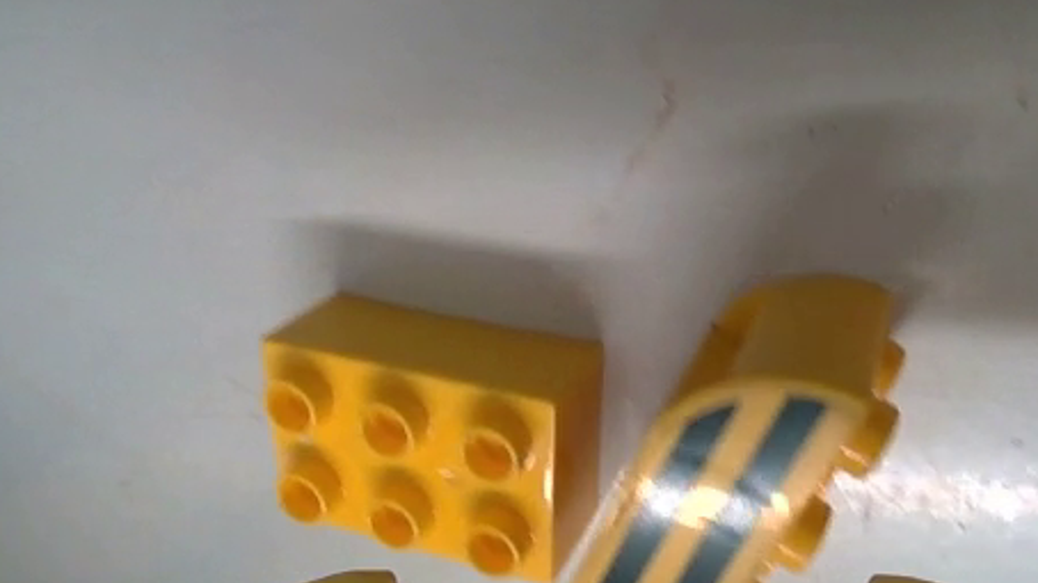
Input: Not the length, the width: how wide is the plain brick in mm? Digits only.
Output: 35
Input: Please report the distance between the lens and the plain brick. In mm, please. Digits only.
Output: 128
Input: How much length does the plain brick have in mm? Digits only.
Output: 49
